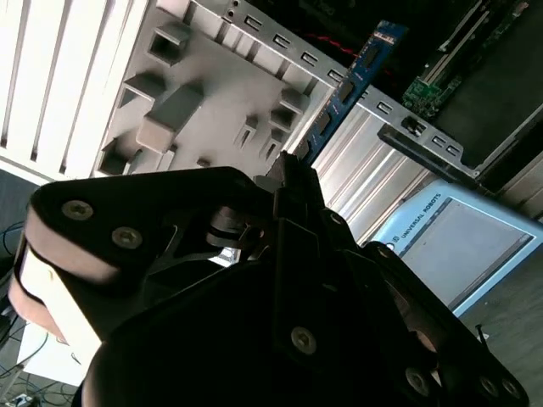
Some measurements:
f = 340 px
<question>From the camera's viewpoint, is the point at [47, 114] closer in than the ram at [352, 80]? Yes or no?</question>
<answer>No.</answer>
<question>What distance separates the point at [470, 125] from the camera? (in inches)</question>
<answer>13.5 in.</answer>
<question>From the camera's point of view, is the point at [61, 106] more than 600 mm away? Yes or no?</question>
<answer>No.</answer>
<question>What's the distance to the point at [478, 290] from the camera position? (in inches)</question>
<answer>21.6 in.</answer>
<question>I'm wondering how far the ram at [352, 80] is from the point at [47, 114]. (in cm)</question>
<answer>43.0 cm.</answer>
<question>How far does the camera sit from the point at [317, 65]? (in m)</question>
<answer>0.232 m.</answer>
